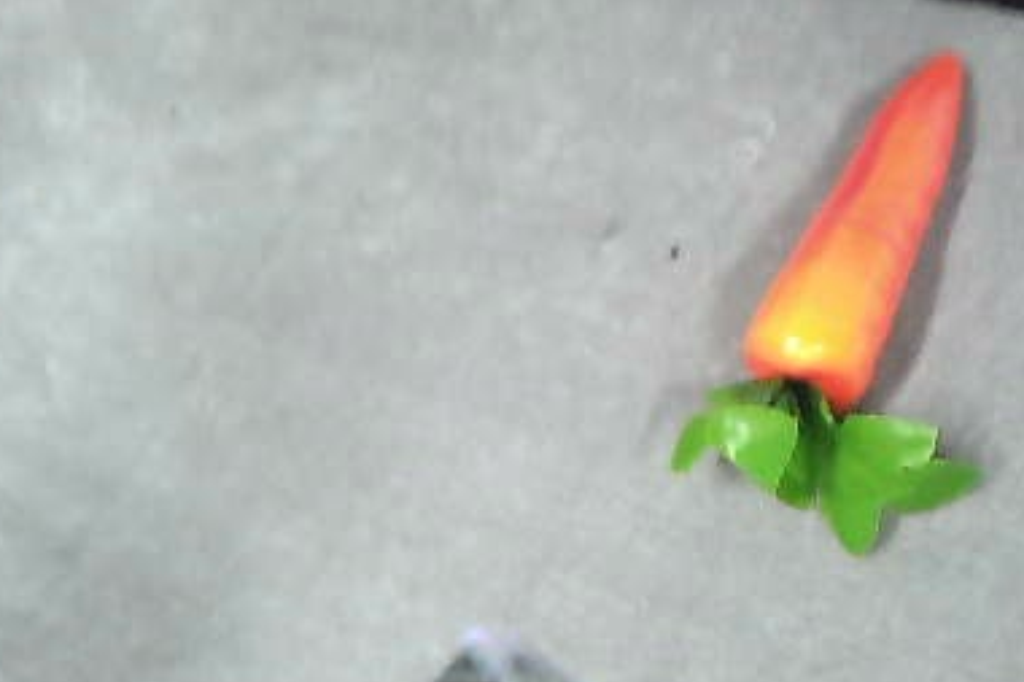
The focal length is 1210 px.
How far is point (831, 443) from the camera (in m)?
0.342
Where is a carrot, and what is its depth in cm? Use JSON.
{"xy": [828, 311], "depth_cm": 34.9}
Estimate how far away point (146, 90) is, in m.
0.495
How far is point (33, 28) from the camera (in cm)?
52.6
